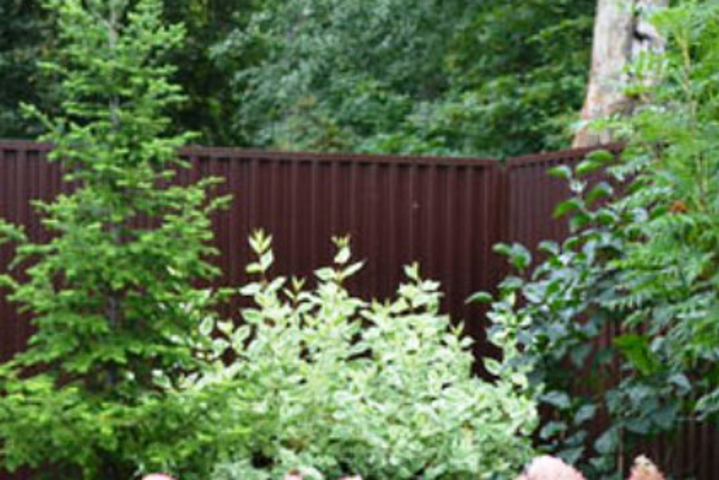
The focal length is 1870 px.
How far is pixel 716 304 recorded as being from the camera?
19.7 feet

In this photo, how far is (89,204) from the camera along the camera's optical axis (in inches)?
310

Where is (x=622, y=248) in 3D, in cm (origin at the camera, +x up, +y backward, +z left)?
(-4, -808, -114)

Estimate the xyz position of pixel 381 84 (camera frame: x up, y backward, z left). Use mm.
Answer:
(1618, -19647, -233)

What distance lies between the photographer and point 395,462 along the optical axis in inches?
326

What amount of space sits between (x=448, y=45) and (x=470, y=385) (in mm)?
11067

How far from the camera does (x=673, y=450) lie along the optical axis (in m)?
8.43

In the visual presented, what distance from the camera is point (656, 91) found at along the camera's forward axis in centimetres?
621

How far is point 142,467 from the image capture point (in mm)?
7783

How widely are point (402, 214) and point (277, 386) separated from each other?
6.44 ft

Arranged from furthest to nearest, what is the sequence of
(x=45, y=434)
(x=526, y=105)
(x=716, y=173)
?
(x=526, y=105) → (x=45, y=434) → (x=716, y=173)

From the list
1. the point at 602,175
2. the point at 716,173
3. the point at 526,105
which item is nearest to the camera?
the point at 716,173

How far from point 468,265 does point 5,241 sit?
8.34 ft

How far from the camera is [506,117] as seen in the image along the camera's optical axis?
57.5ft

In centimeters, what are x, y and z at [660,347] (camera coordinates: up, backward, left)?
(-44, -767, -124)

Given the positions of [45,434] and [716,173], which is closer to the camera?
[716,173]

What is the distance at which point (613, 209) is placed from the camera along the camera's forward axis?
811cm

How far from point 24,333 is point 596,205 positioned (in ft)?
9.77

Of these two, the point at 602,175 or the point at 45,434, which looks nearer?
the point at 45,434

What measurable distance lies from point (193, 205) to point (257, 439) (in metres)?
1.06

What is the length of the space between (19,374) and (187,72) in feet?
54.0

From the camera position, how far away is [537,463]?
711 centimetres

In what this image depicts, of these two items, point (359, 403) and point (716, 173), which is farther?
point (359, 403)
